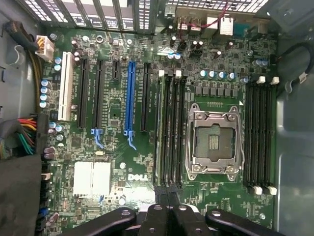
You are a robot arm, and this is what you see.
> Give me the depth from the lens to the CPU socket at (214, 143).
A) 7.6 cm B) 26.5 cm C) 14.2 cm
B)
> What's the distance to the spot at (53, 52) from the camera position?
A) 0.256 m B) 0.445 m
A)
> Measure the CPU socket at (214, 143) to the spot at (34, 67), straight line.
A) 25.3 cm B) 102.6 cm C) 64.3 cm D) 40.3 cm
A)
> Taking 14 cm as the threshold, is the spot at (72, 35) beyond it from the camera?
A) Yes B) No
A)
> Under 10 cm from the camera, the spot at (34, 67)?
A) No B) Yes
A)
